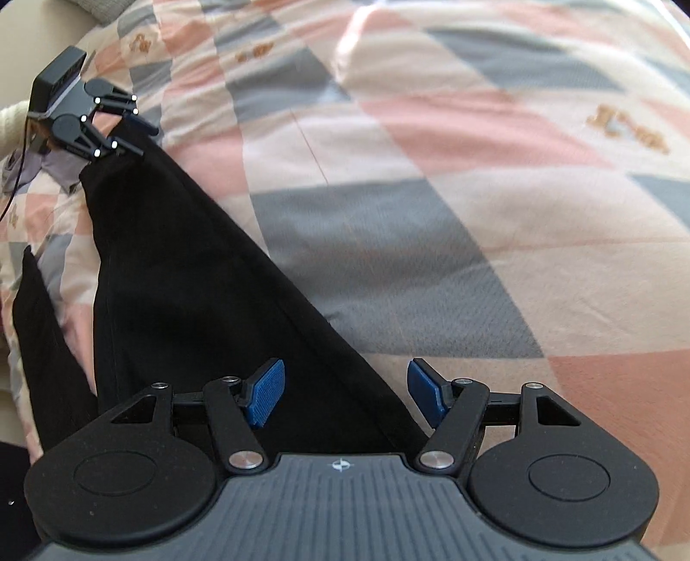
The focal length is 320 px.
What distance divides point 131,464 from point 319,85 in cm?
36.8

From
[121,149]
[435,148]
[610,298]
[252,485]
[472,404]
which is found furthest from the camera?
[121,149]

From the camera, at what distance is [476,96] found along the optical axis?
0.774 ft

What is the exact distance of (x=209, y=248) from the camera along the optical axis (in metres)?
0.256

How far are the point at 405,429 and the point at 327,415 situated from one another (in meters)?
0.050

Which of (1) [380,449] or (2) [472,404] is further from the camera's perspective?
(1) [380,449]

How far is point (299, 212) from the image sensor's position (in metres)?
0.242

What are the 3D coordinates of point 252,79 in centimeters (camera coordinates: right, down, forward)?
(-12.2, -28.8, 34.8)

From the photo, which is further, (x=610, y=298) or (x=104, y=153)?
(x=104, y=153)

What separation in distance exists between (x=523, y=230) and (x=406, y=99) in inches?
6.98

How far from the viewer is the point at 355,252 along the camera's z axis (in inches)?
8.49

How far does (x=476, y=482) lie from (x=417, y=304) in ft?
0.474

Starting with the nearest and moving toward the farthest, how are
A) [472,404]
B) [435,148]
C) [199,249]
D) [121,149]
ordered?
[472,404] < [435,148] < [199,249] < [121,149]

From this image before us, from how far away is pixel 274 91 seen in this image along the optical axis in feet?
1.062

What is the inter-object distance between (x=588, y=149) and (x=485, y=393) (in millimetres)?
217

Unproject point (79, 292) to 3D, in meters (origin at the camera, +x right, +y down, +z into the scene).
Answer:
(-0.358, -0.003, 0.328)

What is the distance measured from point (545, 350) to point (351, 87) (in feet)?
0.982

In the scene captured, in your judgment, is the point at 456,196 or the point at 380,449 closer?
the point at 380,449

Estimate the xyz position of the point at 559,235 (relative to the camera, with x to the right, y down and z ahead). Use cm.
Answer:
(12.6, -3.5, 15.6)

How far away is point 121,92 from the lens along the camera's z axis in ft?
0.930

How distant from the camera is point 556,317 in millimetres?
145

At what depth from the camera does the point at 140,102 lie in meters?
0.464

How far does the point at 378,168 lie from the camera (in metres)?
0.232
